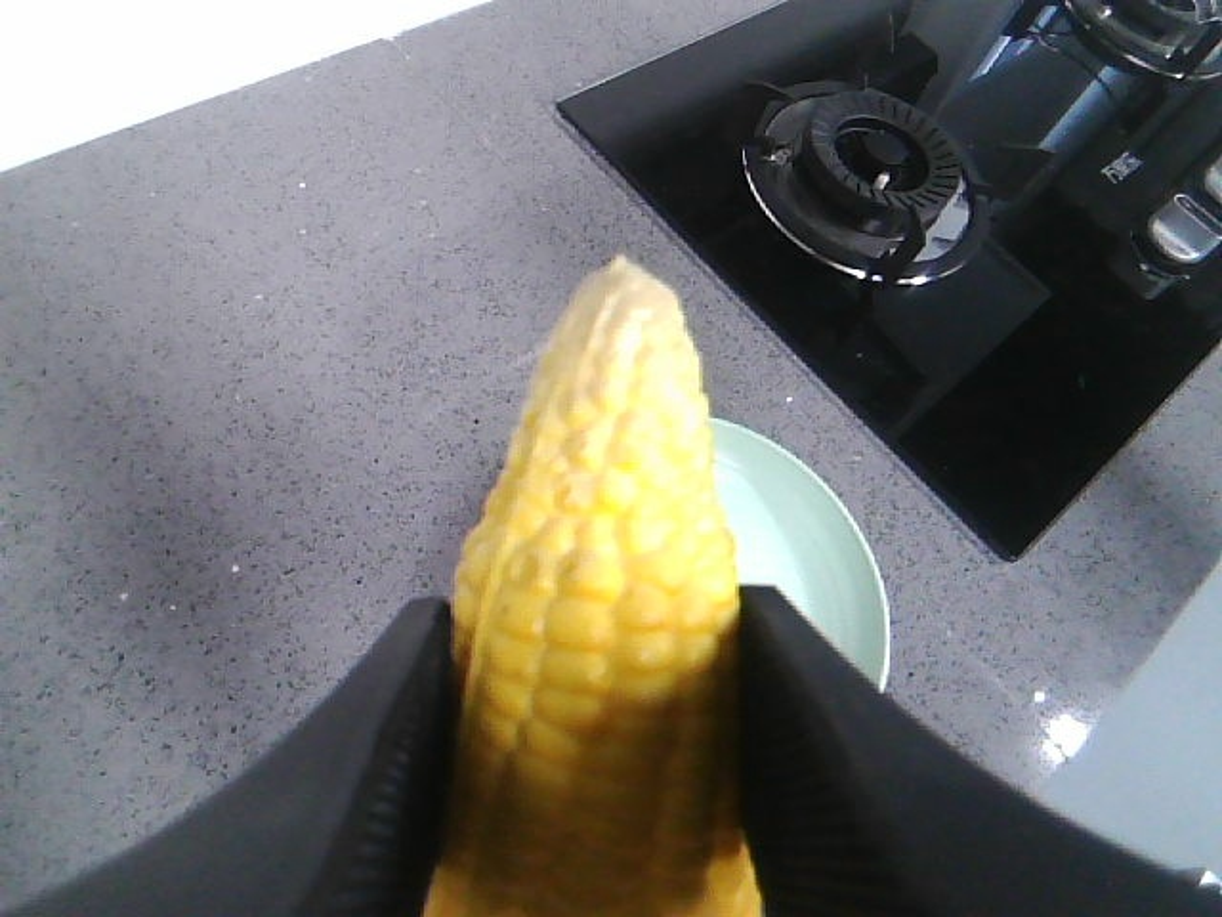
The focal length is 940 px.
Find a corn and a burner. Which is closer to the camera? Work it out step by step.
Corn: pixel (596, 581), depth ≈ 9.9 cm
Burner: pixel (854, 172), depth ≈ 61.1 cm
Comparison: 9.9 < 61.1
Closer to the camera: corn
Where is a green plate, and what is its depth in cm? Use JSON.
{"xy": [799, 539], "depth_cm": 48.7}
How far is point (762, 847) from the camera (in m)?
0.100
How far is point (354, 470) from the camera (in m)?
0.464
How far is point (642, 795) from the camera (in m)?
0.100
